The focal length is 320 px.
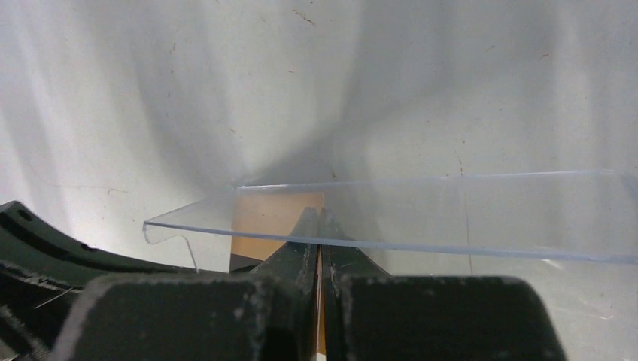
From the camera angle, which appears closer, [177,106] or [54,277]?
[54,277]

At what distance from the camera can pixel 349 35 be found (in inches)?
6.05

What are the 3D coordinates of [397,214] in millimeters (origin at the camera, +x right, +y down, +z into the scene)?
(40, 17, 170)

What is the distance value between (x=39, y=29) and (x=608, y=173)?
38.6 centimetres

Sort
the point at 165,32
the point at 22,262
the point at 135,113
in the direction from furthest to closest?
1. the point at 135,113
2. the point at 165,32
3. the point at 22,262

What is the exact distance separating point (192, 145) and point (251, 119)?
5.6cm

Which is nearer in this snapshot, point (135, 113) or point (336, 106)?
point (336, 106)

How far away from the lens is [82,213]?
318 millimetres

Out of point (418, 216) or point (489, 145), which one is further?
point (418, 216)

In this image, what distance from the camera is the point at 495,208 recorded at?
147mm

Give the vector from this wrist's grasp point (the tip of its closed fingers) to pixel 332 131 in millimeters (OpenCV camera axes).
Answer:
(6, -44, 23)

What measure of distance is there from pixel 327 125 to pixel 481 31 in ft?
0.266

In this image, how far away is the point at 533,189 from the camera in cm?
13.9

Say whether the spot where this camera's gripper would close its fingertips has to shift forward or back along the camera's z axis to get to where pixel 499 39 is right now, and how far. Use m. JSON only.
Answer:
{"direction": "back", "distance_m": 0.021}

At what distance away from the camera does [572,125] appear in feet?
0.414

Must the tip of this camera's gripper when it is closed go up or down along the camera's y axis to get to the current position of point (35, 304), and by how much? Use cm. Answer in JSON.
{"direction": "down", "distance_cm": 3.6}

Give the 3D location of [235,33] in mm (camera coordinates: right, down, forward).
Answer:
(-49, -84, 181)

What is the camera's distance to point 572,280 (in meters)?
0.142

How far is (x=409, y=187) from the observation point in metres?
0.162

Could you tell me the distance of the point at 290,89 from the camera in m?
0.176

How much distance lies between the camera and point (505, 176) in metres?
0.142

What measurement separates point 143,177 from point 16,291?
0.441ft

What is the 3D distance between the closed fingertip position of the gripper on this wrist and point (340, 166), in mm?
39

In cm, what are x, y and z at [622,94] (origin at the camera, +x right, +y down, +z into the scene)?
(11.0, -3.2, 11.7)

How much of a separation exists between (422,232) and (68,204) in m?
0.349

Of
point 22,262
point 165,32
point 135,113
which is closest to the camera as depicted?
point 22,262

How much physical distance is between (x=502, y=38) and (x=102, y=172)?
12.16 inches
